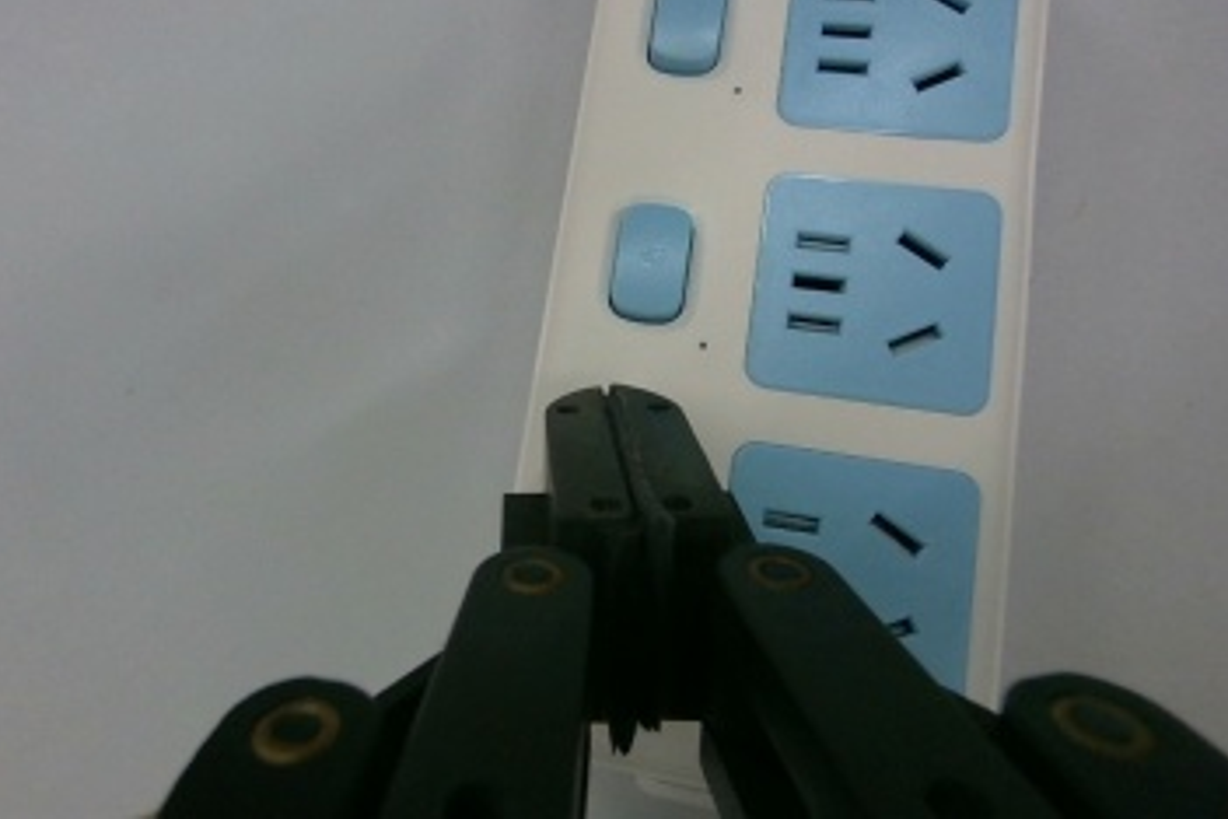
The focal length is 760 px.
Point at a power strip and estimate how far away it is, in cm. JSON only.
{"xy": [788, 274], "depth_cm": 11.4}
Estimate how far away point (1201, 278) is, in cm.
13.6
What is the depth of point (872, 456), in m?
0.108
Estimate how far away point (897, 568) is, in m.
0.105
